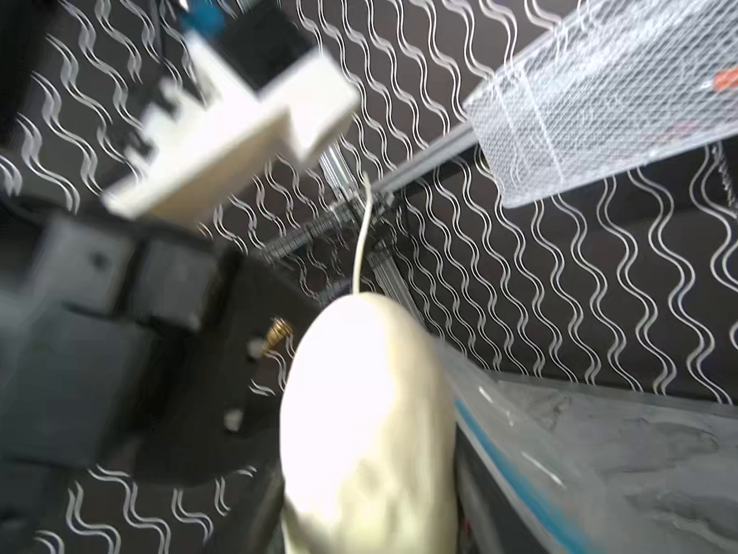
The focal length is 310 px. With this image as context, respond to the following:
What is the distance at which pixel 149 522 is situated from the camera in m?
0.44

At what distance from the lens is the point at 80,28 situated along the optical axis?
439mm

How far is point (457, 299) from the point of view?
61.8cm

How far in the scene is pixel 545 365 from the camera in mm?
535

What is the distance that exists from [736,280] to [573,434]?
0.24 metres

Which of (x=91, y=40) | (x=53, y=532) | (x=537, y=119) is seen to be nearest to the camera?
(x=537, y=119)

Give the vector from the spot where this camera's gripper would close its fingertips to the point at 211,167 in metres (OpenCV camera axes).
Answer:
(-0.049, -0.081, 0.002)

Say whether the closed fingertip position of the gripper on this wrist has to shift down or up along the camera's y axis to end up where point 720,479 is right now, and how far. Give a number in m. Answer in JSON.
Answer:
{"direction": "down", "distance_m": 0.132}

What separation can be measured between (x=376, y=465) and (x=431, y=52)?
19.78 inches

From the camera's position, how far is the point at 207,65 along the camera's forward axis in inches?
3.80

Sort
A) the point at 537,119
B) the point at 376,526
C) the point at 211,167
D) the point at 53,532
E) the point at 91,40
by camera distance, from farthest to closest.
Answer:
the point at 91,40, the point at 53,532, the point at 537,119, the point at 211,167, the point at 376,526

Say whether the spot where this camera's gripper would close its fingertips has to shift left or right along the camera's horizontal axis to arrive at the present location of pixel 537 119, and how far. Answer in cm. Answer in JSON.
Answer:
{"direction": "right", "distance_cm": 14.0}

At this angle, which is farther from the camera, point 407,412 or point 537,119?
point 537,119

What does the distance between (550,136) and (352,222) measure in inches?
17.11

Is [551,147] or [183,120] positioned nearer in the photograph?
[183,120]

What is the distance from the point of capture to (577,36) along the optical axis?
0.22m

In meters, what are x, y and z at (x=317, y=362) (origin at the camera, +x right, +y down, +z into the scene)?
(-0.014, 0.021, 0.084)

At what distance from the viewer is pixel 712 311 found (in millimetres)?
342

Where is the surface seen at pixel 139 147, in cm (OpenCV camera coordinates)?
(-7.7, -4.1, 10.3)

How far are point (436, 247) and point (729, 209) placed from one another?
1.223 ft

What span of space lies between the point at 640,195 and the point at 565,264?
4.71 inches

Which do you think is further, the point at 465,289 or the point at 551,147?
the point at 465,289

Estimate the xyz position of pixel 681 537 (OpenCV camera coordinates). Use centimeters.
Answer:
(27.9, 21.6, 27.9)

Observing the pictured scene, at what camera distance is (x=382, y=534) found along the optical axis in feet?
0.23

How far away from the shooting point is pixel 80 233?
6.1 cm

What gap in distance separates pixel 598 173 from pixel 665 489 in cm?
30.7

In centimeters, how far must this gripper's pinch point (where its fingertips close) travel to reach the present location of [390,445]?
2.5
